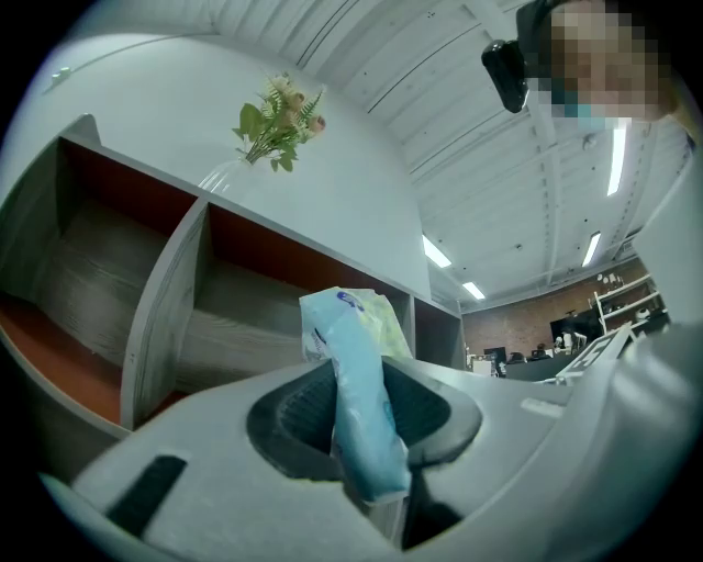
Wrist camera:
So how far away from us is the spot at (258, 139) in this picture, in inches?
Depth: 8.0 in.
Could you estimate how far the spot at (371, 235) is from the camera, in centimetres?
About 47.7 cm.
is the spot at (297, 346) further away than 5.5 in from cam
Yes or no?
Yes
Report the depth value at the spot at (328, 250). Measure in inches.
Somewhere near 7.7 in.
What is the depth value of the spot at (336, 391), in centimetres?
The spot at (336, 391) sits about 10.2 cm away.
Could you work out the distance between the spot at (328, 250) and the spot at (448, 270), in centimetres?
approx 355.9 cm
